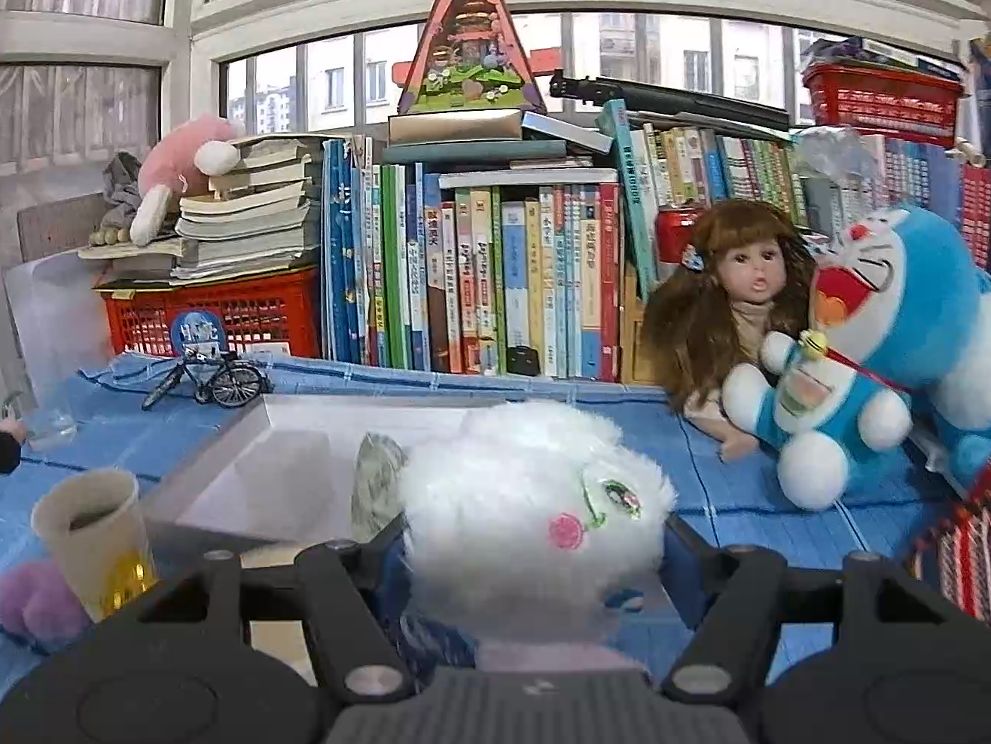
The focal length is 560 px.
Operator: Looking through the camera, which side of the toy bicycle does the blue cat plush at pixel [870, 356] not sit on, left or right?
Robot: left
Operator: Sweeping your eyes across this photo in one direction, from which side, left or right, should you start so that the fluffy white plush at pixel [528, 492] is seen before the toy bicycle?
Robot: right
Operator: After a quarter turn clockwise of the image, which of the blue cat plush at pixel [870, 356] or the fluffy white plush at pixel [528, 492] lies closer to the left edge?
Robot: the fluffy white plush
Operator: Is `depth(the fluffy white plush at pixel [528, 492]) - depth(the doll)` positive or negative?
Robot: negative
Operator: Does moving the blue cat plush at pixel [870, 356] a short way to the left in the image take it farther from the fluffy white plush at pixel [528, 492]?
Robot: no
Operator: If the image were rotated by two quarter turns, would the doll sit on the left or right?
Robot: left
